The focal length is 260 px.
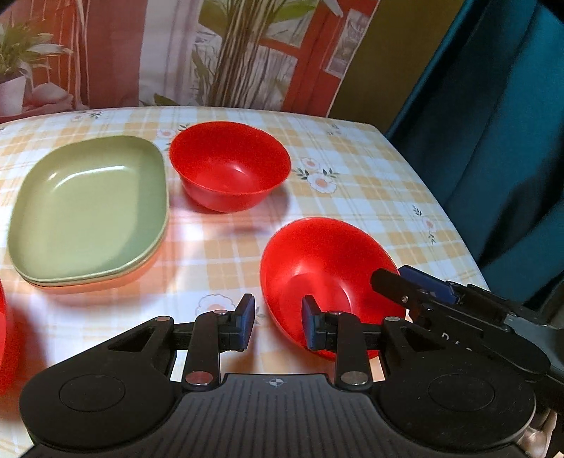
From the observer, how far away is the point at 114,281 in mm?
170

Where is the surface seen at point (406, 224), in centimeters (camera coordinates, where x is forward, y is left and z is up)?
(31.7, -17.0, 1.6)

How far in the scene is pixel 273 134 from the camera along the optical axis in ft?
1.16

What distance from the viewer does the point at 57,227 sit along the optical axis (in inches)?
6.87

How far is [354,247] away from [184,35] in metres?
0.41

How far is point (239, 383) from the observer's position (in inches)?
2.25

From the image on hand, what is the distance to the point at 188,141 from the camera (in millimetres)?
234

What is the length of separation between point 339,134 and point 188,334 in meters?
0.41

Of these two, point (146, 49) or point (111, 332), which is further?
point (146, 49)

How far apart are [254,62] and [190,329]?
0.44 m

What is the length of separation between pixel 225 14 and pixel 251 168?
0.28m

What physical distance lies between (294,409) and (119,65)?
0.50m

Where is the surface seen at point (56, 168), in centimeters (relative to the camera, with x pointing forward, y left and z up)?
(17.6, 20.9, 6.5)

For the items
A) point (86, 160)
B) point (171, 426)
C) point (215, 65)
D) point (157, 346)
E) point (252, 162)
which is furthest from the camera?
point (215, 65)

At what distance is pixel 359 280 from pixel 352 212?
11.1cm

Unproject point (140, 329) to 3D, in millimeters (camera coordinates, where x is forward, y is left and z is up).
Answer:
(79, 48, -32)

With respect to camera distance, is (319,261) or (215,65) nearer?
(319,261)

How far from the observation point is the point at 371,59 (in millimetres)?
415

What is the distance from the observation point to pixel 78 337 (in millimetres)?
139

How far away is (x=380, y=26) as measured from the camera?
1.145 ft

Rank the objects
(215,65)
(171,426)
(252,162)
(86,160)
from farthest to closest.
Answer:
1. (215,65)
2. (252,162)
3. (86,160)
4. (171,426)

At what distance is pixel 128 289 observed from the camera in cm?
17.4

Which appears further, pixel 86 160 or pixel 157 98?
pixel 157 98
